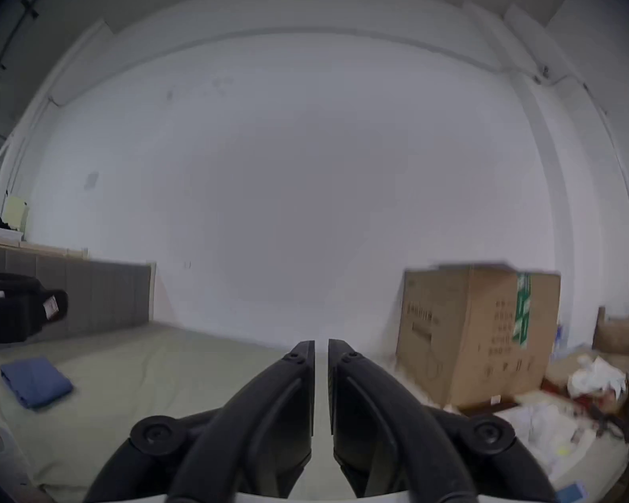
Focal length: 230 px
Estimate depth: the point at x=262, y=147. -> 1.30 metres.
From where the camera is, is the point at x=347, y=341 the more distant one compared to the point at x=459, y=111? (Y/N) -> N.
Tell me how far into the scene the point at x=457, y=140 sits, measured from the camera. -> 1.30 metres.
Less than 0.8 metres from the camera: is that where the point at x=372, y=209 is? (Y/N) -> N.
